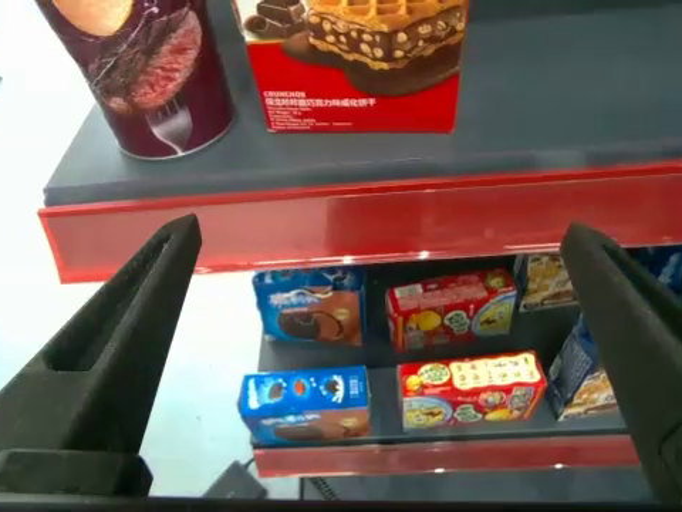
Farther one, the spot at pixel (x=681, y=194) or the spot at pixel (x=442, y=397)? The spot at pixel (x=442, y=397).
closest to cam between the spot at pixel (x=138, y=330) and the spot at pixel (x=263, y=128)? The spot at pixel (x=138, y=330).
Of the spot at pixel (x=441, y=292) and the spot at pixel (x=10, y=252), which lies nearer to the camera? The spot at pixel (x=441, y=292).
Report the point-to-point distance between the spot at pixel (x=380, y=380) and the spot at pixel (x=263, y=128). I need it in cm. 40.2 centimeters.
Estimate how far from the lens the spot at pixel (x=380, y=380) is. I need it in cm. 57.1 centimeters.
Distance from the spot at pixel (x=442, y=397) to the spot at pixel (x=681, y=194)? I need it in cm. 32.4 centimeters.
